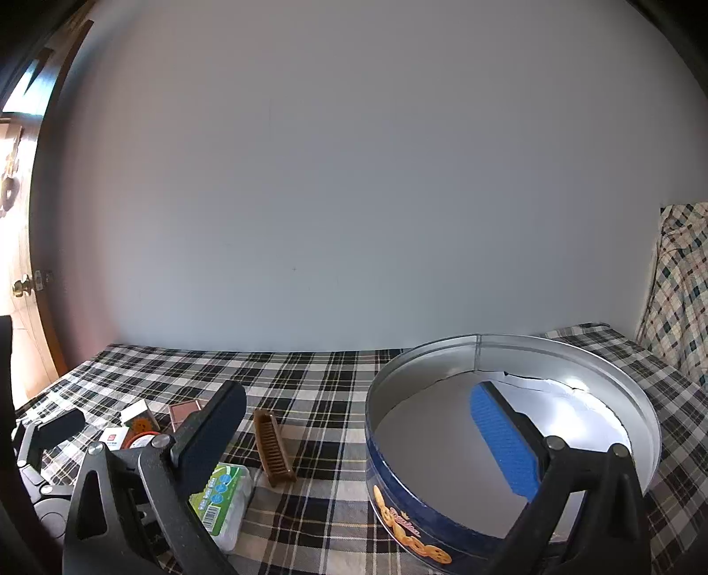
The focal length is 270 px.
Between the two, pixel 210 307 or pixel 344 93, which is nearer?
pixel 344 93

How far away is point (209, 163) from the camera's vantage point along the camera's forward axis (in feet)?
1.196

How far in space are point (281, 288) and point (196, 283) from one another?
6.53 inches

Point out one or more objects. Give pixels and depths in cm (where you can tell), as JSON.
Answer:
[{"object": "comb", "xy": [272, 446], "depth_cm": 21.5}, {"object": "plaid fabric", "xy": [681, 283]}, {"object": "blue cookie tin", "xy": [446, 450], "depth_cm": 21.1}]

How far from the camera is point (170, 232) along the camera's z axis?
40.0 centimetres

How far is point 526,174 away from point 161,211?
0.643 m

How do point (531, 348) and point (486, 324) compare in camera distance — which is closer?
point (531, 348)

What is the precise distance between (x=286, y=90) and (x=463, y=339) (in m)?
0.454

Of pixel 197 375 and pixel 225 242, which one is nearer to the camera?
pixel 197 375

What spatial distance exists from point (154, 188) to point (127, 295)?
9.52 inches

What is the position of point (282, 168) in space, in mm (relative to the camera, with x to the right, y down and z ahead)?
(-113, -207, 365)

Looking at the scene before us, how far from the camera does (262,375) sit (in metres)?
0.366

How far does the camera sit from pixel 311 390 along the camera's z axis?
0.329 metres

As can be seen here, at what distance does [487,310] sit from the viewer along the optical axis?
0.410 m

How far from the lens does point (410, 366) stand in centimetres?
28.2

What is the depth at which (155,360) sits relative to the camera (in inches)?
15.79

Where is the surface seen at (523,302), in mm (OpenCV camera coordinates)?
(286, -5, 404)

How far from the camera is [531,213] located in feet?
1.178
